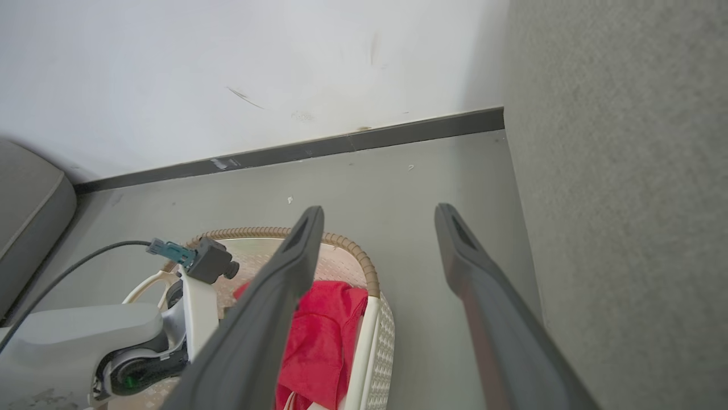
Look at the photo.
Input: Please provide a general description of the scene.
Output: The view looks past two dark gripper fingers toward a grey floor and a white wall with scuff marks. A light-coloured basket containing red fabric stands at the bottom, next to a white robotic arm fitted with a small camera. Grey upholstered surfaces are visible on the left and right sides.
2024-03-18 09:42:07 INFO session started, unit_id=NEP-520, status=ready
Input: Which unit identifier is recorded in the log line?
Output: The recorded unit identifier is NEP-520.
Input: Tell me how far into the scene the seat at (x=625, y=170) sits, measured from the camera.
Output: about 9.8 centimetres
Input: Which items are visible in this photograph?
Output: Basket, red fabric, robotic arm, small camera, cable, gripper fingers, wall, floor, grey upholstered surfaces.
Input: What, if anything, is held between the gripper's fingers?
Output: Nothing.
Input: How far from the camera would you say the dark baseboard at (x=341, y=143) is?
Output: about 55.3 centimetres
Input: Depth of the surface at (x=345, y=367) from the viewer?
Output: about 31.2 centimetres
